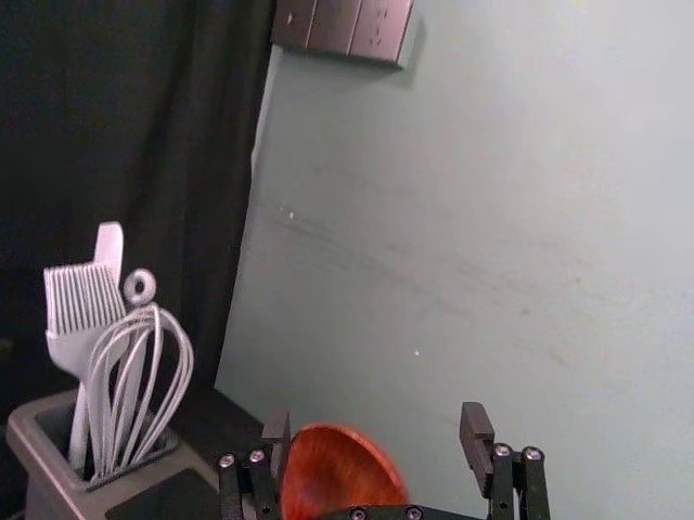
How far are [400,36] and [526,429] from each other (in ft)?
2.033

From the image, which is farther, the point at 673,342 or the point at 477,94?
the point at 477,94

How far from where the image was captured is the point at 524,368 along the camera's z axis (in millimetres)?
631

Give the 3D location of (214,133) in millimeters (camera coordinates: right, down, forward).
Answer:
(-246, -237, 791)

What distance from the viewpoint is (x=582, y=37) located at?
54.8 centimetres

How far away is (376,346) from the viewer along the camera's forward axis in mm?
757

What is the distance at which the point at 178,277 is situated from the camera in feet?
2.853

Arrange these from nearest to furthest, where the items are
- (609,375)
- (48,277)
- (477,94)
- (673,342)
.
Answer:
(48,277), (673,342), (609,375), (477,94)

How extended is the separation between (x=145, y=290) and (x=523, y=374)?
1.862 feet

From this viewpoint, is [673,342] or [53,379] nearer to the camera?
[53,379]

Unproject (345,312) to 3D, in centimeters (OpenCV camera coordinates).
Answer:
(-0.2, 9.4, 78.4)

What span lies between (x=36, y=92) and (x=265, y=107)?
1.196 ft

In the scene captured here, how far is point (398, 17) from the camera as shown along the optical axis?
0.629 meters

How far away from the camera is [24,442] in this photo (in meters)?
0.208

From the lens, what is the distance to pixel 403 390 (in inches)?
29.12

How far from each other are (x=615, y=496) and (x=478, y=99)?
1.949 feet

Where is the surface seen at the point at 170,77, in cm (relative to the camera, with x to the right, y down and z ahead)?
(-29.7, -31.2, 71.8)

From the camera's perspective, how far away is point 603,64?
0.540m

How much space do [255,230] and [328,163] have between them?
21.9 centimetres

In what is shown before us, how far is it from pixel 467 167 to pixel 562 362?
31.4 cm

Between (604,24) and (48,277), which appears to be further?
(604,24)

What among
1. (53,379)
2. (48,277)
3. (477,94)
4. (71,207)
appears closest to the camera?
(48,277)

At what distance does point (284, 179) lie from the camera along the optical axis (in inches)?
32.48
